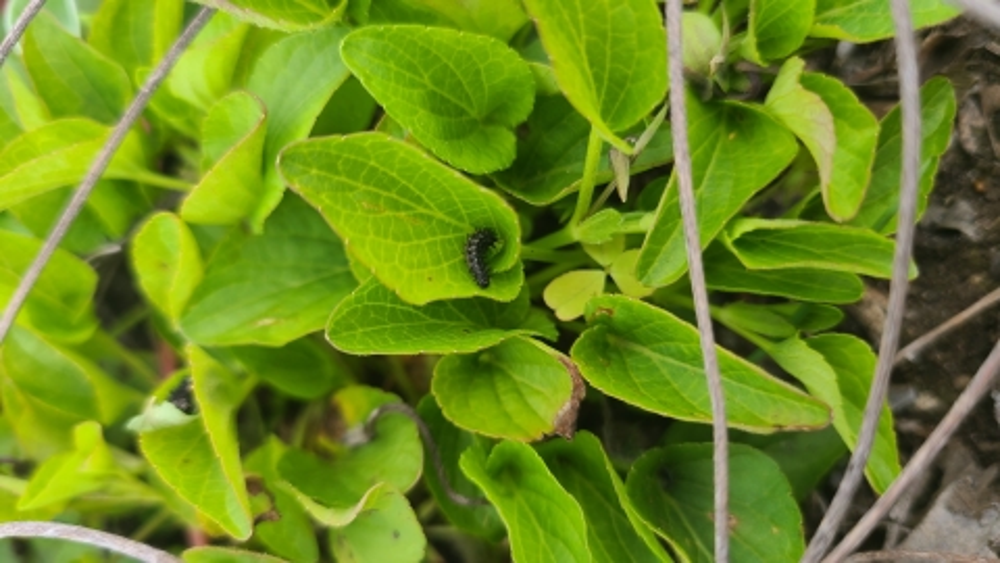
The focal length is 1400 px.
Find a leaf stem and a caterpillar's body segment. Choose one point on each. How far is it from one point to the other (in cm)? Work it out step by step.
Leaf stem: pixel (588, 178), depth: about 17.6 cm
Caterpillar's body segment: pixel (478, 255), depth: about 17.5 cm
Gap across the image: about 1.7 cm
Depth gap = 17.6 - 17.5 = 0.1 cm
Total distance = sqrt(gap across the image^2 + depth gap^2) = sqrt(1.7^2 + 0.1^2) = 1.7 cm
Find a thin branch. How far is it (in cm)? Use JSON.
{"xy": [430, 447], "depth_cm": 19.2}
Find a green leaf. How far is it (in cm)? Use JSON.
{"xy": [678, 372], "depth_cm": 17.3}
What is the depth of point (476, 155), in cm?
17.9
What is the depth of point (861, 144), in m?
0.164
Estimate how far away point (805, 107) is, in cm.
16.2
